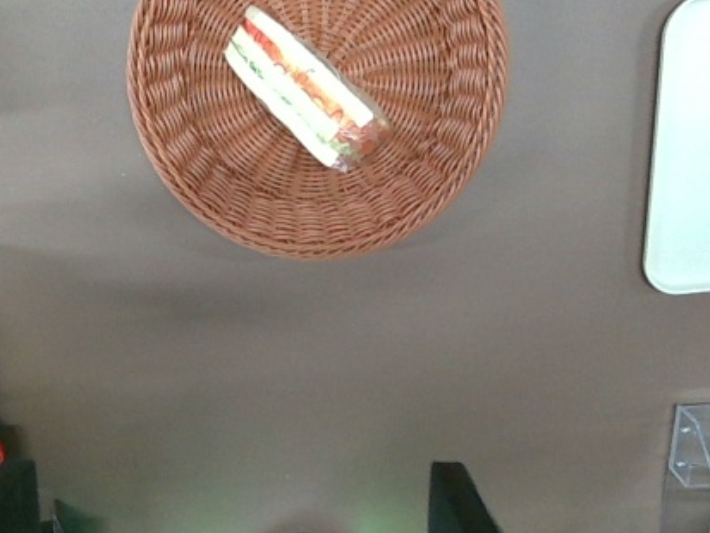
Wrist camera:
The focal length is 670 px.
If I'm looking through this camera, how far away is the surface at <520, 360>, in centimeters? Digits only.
67.7
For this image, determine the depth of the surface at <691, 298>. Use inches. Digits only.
26.3
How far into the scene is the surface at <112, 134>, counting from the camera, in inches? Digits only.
22.3
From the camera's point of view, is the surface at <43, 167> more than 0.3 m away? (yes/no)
Yes.
